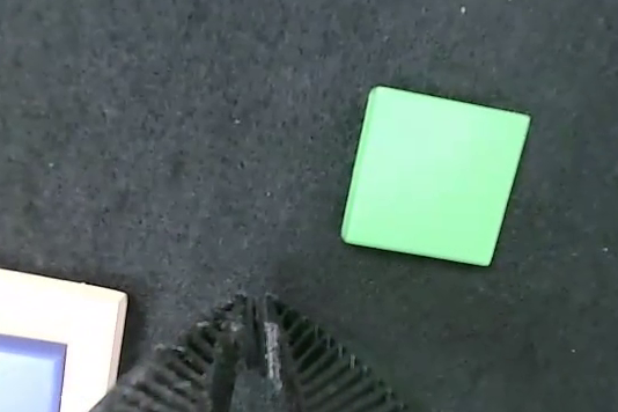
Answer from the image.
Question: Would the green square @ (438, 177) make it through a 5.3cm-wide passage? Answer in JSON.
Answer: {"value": true}

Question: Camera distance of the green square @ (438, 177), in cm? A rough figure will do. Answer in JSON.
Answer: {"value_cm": 12}

